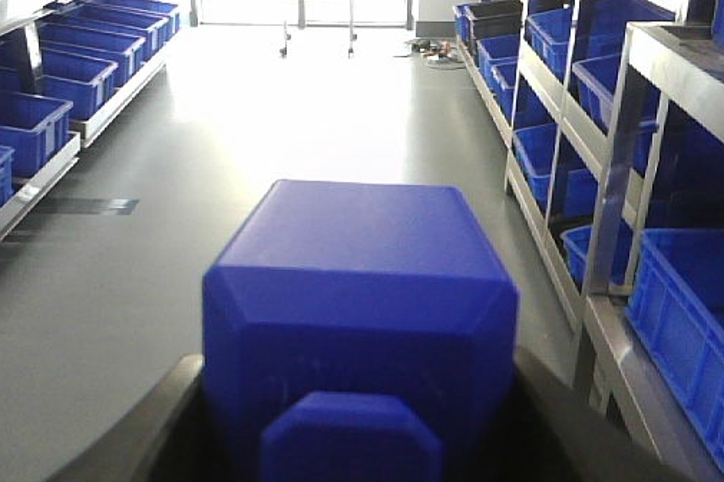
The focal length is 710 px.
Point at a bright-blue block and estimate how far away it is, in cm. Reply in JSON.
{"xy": [357, 334], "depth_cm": 9.3}
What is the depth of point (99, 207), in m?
2.596
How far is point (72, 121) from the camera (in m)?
2.780
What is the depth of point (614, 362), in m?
1.172
